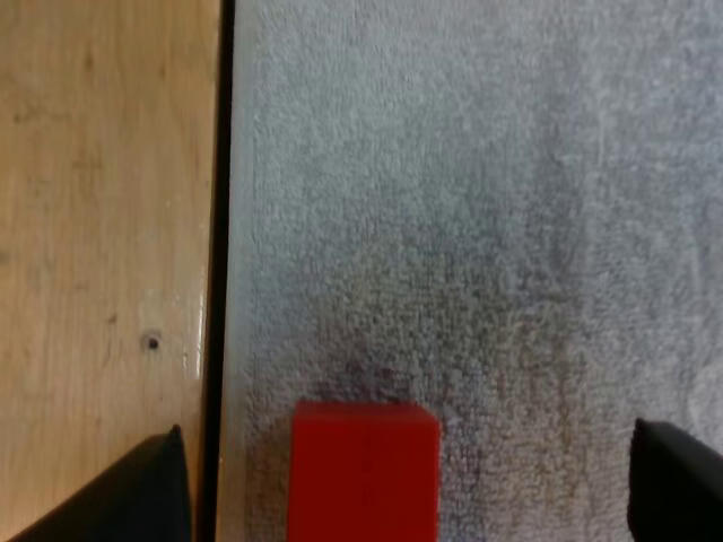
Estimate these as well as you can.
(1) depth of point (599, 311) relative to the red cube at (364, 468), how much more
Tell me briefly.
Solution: Looks like 6.1 centimetres.
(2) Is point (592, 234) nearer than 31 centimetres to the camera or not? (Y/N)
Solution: Y
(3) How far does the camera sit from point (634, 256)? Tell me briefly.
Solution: Close to 21.9 centimetres.
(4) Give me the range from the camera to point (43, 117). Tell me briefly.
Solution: Roughly 20.3 centimetres from the viewpoint.
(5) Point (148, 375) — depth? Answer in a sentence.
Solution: The camera is 19.9 centimetres from point (148, 375).
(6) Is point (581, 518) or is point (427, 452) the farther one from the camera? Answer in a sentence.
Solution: Point (581, 518) is deeper.
